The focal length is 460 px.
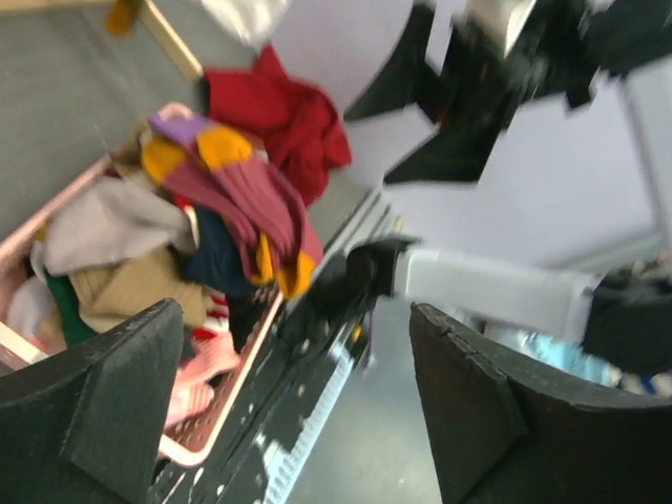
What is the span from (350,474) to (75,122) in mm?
508

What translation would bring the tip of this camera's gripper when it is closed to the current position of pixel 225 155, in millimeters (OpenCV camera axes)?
(-69, -90, 185)

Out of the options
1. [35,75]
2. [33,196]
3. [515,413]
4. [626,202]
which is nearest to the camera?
[515,413]

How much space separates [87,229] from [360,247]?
313 mm

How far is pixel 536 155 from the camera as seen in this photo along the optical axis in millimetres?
735

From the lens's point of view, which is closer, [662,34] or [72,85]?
[662,34]

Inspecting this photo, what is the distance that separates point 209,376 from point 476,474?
0.315m

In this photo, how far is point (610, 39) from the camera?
367mm

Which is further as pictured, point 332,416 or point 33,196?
point 332,416

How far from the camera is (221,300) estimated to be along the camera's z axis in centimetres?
42.5

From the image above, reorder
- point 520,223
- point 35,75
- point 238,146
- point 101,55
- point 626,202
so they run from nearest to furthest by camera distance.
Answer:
point 238,146
point 35,75
point 101,55
point 626,202
point 520,223

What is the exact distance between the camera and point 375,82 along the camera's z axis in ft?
1.375

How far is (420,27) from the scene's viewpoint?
392mm

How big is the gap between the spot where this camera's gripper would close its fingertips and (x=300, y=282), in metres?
0.200

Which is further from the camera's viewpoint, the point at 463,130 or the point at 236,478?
the point at 236,478

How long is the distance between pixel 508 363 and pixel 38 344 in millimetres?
332

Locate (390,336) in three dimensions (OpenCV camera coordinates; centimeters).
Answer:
(8.3, 13.2, 71.6)

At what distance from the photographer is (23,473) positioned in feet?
0.203

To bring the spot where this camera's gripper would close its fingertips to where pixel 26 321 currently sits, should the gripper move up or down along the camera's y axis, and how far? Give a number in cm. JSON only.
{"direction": "down", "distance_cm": 3.3}

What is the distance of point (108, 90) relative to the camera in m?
0.504

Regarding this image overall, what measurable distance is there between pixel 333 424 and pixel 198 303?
29.8cm

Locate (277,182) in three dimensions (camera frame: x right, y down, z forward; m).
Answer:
(-0.050, -0.059, 0.379)

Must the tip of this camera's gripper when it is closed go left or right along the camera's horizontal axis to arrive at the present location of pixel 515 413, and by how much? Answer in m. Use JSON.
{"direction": "right", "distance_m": 0.044}

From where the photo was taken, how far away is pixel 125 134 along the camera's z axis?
0.498 m

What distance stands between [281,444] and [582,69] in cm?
45.7

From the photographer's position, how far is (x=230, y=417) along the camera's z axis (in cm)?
45.9

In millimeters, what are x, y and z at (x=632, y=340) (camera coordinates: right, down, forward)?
(244, 73, 390)
